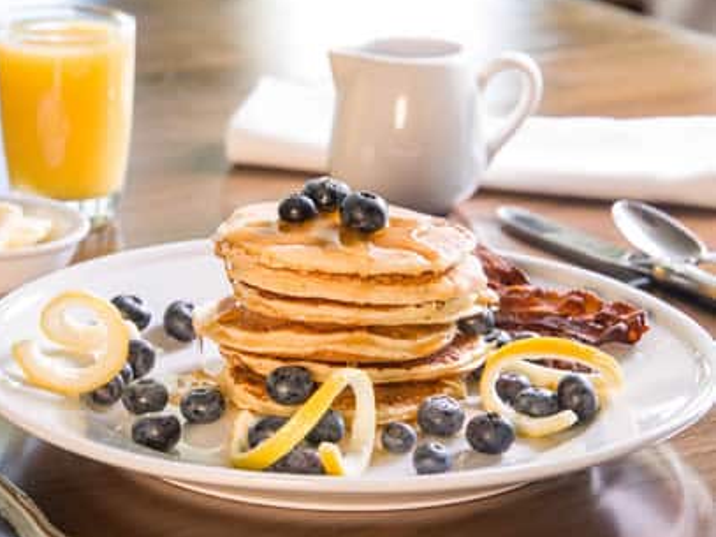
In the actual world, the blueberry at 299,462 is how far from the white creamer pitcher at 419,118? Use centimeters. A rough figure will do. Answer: 32 centimeters.
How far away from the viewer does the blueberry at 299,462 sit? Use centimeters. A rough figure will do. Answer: 76 centimeters.
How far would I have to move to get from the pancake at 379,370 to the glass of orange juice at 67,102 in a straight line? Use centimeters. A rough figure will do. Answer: 29 centimeters.
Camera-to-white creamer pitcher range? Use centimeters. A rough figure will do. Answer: 105 centimeters.
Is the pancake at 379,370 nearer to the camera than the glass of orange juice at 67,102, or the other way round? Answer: The pancake.
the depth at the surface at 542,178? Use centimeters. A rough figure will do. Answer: 109 centimeters.
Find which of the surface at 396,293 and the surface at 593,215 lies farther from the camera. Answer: The surface at 593,215.
